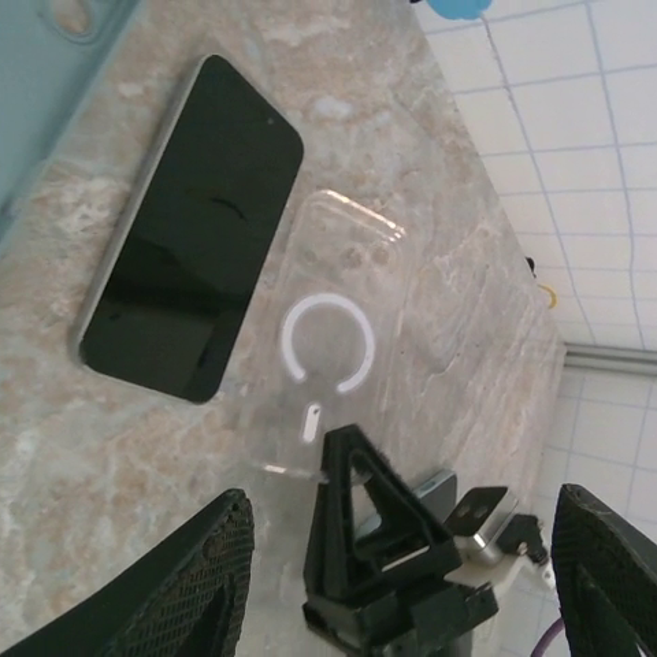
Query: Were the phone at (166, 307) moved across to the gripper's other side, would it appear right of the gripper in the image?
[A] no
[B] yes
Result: [B]
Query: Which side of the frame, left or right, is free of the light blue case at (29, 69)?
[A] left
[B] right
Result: [B]
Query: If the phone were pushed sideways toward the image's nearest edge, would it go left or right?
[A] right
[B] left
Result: [B]
